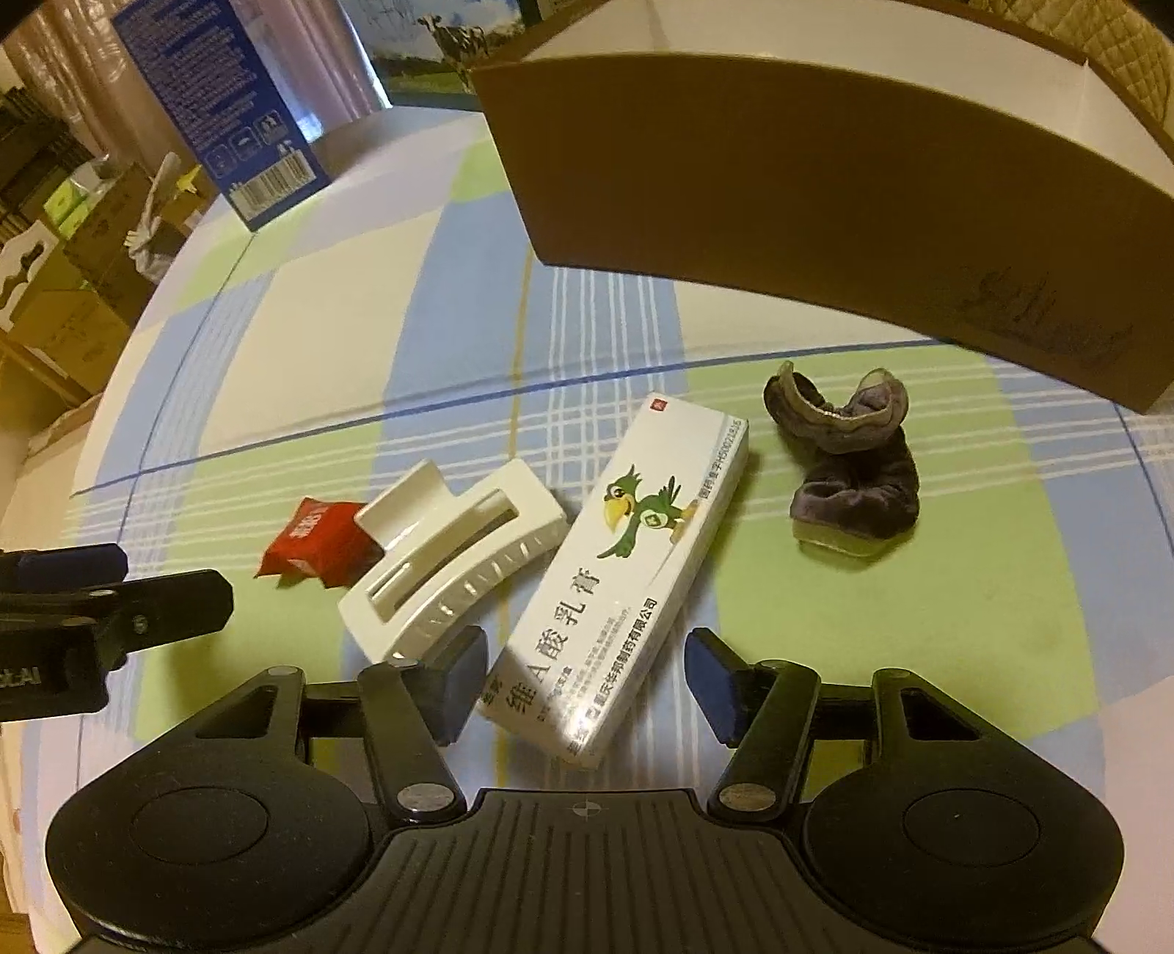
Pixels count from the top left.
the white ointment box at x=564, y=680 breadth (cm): 4.4
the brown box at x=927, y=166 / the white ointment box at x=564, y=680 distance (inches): 9.0
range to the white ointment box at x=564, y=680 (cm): 16.4
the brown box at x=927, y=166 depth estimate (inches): 5.8
